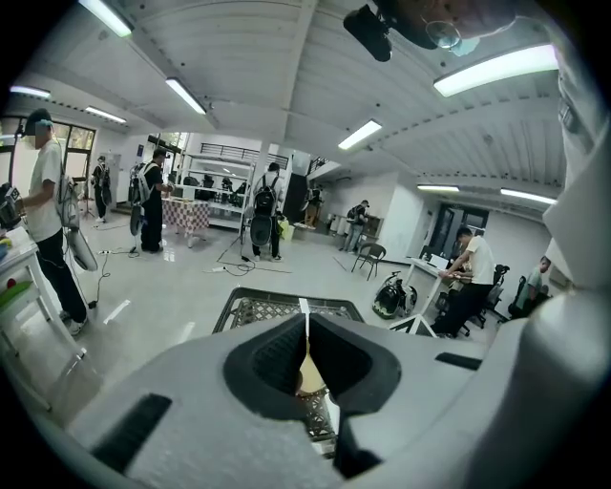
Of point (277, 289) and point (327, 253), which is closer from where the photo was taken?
point (277, 289)

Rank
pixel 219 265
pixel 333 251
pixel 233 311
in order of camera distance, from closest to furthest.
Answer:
pixel 233 311, pixel 219 265, pixel 333 251

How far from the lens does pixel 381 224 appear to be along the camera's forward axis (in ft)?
12.740

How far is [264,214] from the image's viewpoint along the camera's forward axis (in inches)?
80.29

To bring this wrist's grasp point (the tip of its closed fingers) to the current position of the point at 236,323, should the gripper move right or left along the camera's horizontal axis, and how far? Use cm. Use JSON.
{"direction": "left", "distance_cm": 26.1}

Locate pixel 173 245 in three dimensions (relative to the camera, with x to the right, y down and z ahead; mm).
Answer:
(-2329, 43, 2019)

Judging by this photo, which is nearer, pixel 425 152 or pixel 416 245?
pixel 425 152

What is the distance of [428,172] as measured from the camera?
9.538 ft

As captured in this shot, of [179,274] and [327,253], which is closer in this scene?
[179,274]

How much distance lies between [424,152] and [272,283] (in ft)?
12.493

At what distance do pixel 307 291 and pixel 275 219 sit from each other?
3.911 ft

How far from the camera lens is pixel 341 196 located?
18.729 feet

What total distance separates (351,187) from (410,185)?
213.4 cm

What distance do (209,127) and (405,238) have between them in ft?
21.925

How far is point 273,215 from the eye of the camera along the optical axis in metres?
2.124

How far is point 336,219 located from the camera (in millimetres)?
5506

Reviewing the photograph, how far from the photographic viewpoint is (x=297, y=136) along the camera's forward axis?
3.320 m

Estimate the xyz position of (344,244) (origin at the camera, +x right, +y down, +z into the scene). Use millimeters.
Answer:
(1276, 49, 4637)

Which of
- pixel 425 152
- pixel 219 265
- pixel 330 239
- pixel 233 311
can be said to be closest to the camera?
pixel 233 311

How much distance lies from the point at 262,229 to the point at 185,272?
120.2 cm

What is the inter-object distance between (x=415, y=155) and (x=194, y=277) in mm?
4596

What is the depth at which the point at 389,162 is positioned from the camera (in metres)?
3.242

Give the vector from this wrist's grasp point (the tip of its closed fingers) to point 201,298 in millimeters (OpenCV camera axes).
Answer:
(-1072, 514, 1136)

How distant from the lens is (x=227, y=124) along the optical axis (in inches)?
116.09

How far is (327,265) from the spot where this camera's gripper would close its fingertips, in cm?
291.1

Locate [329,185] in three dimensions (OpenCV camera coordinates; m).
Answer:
(1.159, -2.736, 6.493)

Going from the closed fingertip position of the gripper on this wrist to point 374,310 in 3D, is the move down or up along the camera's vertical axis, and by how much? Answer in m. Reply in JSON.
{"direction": "down", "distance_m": 0.853}
